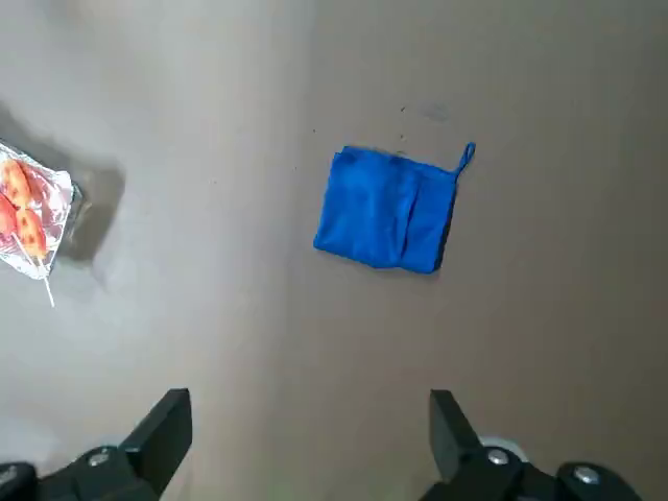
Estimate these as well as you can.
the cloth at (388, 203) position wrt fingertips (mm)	right: 79, up: 75 and forward: 399
